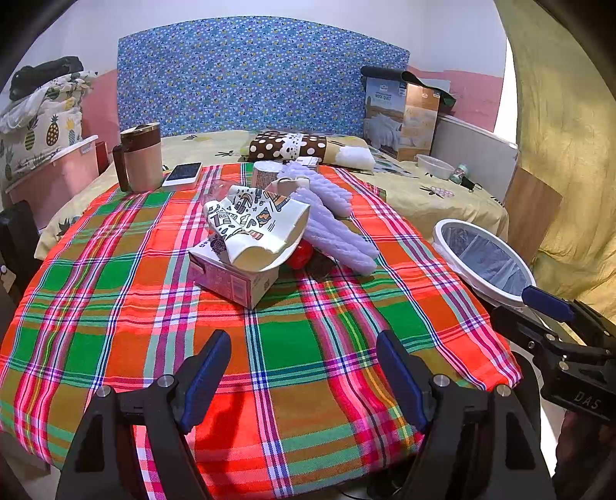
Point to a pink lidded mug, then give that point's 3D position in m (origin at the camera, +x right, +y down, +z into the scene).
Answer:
(140, 158), at (-0.308, -0.209, 0.329)

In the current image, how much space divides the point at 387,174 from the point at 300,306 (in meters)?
0.867

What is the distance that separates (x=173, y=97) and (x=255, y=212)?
1440 mm

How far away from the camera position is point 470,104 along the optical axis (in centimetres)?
89.6

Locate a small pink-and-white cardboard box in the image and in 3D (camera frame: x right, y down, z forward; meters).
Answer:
(231, 278), at (-0.059, 0.007, 0.185)

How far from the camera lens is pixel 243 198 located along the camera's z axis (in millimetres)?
208

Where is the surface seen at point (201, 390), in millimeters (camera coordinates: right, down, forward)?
(-38, 45, 73)

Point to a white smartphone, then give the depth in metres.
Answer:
(183, 174), 0.422 metres

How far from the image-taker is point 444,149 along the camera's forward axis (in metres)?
1.167

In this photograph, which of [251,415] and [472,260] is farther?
[472,260]

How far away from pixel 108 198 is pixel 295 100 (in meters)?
1.306

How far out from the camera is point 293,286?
23.0 cm

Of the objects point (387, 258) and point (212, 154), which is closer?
point (387, 258)

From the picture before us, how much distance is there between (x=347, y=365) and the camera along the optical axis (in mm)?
165

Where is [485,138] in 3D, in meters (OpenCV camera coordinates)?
(0.979, -0.712, 0.854)

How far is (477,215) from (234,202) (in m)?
0.991

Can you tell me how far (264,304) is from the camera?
20.8 cm

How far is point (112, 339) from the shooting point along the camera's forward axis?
0.149 metres

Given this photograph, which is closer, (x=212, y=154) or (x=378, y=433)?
(x=378, y=433)

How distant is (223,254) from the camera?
0.198 meters
